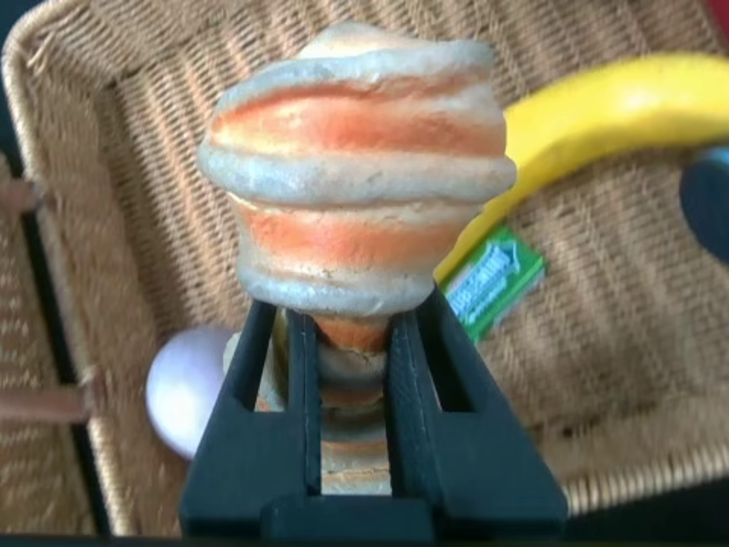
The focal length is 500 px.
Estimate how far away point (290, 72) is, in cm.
8.2
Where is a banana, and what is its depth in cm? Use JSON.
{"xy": [628, 114], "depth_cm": 19.5}
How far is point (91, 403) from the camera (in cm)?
22.7
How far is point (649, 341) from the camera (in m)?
0.22
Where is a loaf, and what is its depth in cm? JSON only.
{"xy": [354, 175], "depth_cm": 8.1}
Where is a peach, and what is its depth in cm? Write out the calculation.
Location: (187, 398)
Opposite edges: (164, 441), (202, 327)
Apparent size = sqrt((202 - 164)^2 + (441 - 327)^2) = 120 px
Actual size ≈ 5.6 cm
Depth = focal length * actual size / apparent size = 500 * 5.6 / 120 = 23.3 cm
